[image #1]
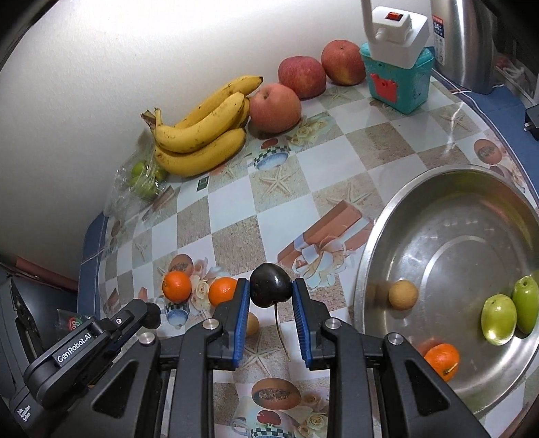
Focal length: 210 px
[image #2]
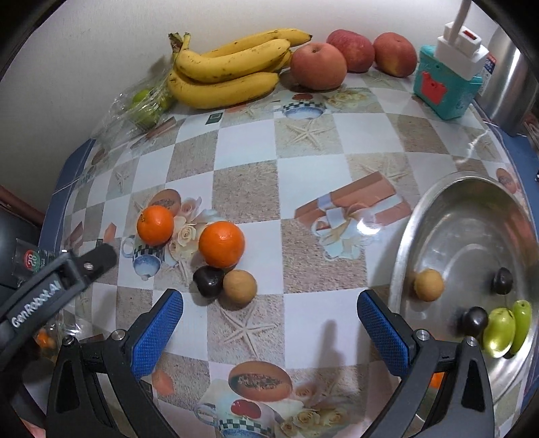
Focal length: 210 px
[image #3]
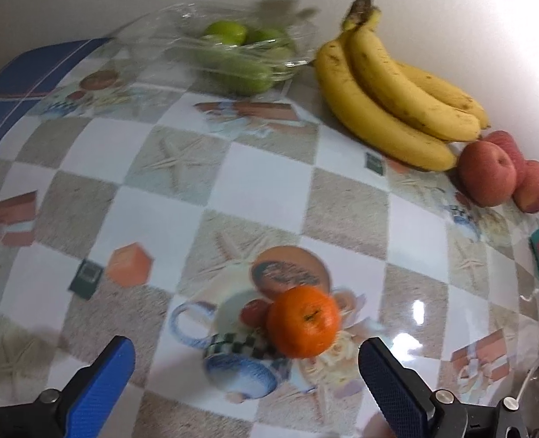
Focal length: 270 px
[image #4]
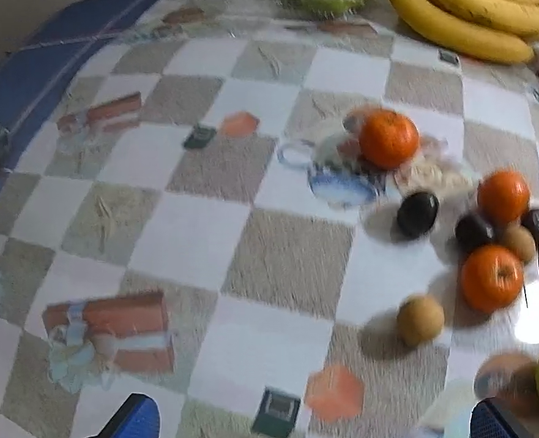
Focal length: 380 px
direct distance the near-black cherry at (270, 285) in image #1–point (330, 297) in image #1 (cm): 8.9
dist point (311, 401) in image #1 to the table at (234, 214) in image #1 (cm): 22.7
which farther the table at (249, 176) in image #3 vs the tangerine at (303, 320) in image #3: table
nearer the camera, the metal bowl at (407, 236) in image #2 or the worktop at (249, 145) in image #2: metal bowl
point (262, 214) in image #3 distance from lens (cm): 18.5
